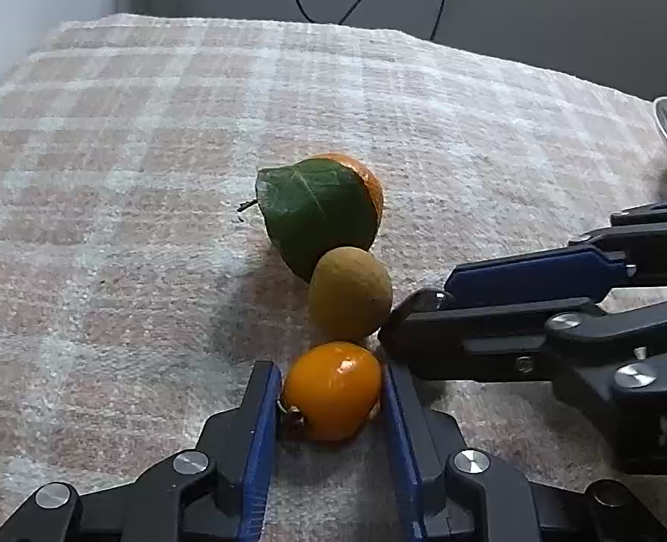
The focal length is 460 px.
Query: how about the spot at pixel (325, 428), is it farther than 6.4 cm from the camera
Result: yes
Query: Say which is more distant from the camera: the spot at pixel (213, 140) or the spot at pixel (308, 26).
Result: the spot at pixel (308, 26)
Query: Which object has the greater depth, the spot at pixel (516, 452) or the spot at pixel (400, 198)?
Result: the spot at pixel (400, 198)
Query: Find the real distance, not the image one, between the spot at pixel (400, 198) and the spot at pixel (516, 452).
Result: 10.8 cm
